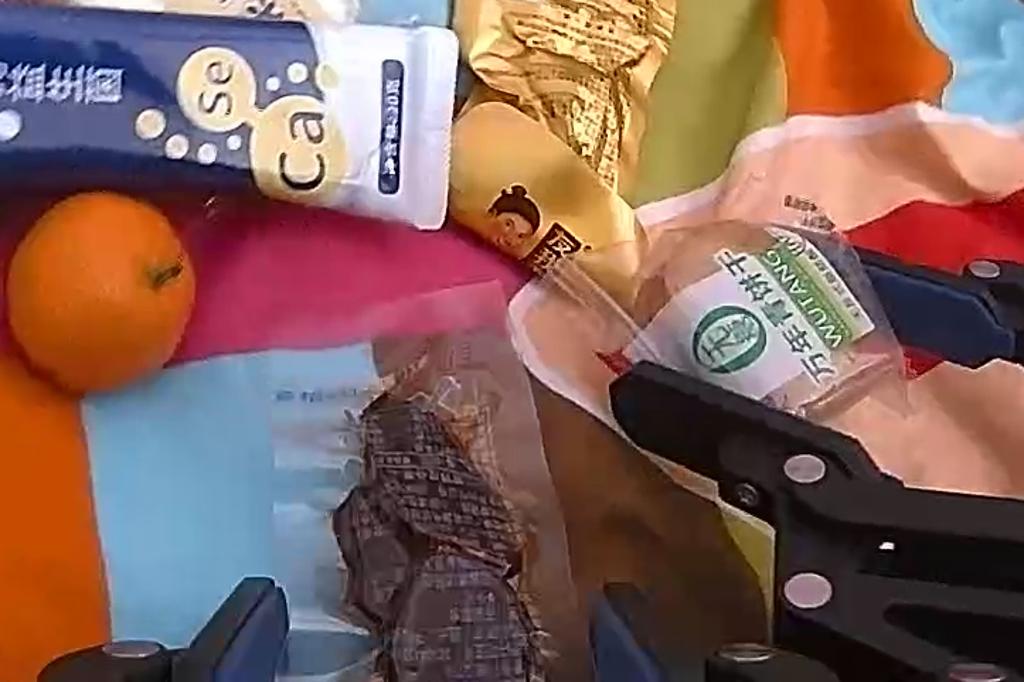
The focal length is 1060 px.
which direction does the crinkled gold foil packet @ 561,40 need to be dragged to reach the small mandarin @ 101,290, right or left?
left
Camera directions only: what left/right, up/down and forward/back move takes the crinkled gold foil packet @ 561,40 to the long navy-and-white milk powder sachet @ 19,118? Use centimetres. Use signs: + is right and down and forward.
[-10.7, 4.1, -9.5]
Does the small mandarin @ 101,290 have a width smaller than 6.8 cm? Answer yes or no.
yes
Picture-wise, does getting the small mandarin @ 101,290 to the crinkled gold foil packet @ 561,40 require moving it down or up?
up
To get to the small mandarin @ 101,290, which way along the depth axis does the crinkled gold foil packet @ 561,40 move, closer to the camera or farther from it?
closer
